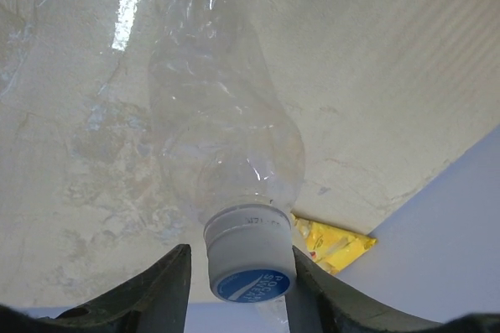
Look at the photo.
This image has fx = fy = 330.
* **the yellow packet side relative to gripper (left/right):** right
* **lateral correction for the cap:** right by 4 mm
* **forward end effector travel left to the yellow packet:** 205 mm
